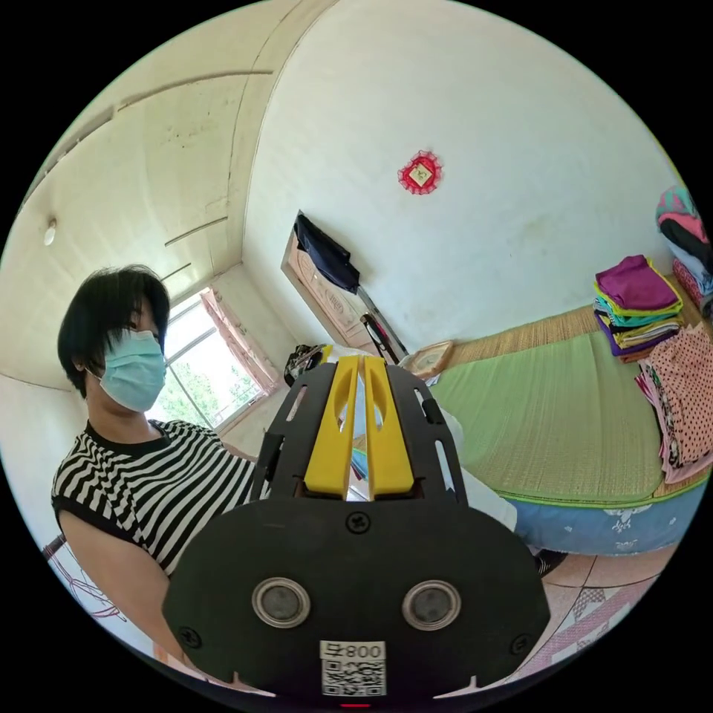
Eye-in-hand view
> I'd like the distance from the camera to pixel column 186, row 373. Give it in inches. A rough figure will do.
Pixel column 186, row 373 sits about 124 inches away.
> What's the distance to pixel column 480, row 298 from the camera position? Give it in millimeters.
That's 1255 millimeters.
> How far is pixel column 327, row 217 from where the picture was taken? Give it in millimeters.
Its depth is about 1673 millimeters.
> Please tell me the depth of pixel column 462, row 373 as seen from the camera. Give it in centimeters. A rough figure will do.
Around 123 centimeters.
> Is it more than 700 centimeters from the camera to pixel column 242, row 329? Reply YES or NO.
NO
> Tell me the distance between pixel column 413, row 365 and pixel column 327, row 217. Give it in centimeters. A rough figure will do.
roughly 160 centimeters
